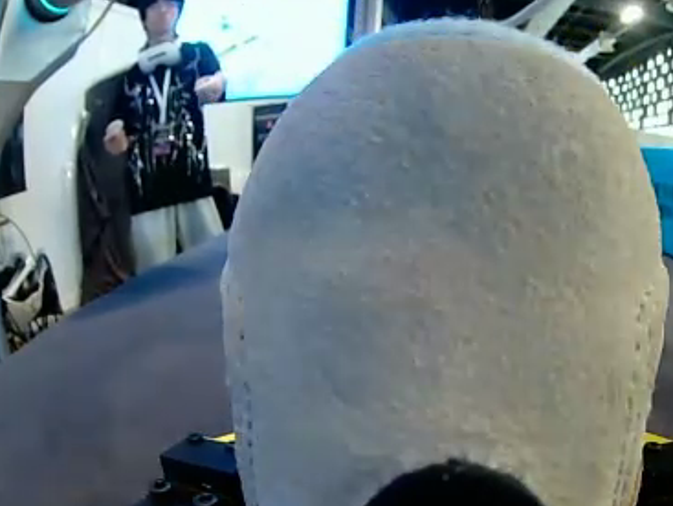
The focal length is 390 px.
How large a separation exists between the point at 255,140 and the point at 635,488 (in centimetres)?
448.7

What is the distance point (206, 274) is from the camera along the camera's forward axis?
0.40 meters

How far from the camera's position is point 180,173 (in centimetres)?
140.8

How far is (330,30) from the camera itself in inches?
69.39

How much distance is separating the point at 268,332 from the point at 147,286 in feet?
1.21

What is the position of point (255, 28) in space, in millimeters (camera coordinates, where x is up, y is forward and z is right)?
(1119, 1708, -482)

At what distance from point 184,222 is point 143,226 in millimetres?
181

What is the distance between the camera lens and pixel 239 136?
399.8 cm

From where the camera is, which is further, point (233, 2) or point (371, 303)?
point (233, 2)

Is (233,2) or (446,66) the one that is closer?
(446,66)

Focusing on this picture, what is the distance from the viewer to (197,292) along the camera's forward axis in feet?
1.12

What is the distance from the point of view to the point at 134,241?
1441mm

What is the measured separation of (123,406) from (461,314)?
20.1cm

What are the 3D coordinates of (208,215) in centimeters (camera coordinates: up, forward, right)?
(16.4, 161.9, -56.7)

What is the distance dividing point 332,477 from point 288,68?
1999mm

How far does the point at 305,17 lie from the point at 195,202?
106.5 cm

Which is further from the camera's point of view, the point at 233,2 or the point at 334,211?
the point at 233,2

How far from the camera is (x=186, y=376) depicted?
20.2cm

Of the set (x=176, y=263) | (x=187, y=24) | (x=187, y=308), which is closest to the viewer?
(x=187, y=308)

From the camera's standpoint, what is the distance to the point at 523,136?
4.2 centimetres

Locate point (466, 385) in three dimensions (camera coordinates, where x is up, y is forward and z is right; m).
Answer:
(-0.016, 0.042, 0.015)

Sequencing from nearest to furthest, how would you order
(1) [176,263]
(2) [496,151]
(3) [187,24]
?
(2) [496,151] < (1) [176,263] < (3) [187,24]

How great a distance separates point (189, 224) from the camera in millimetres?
1547
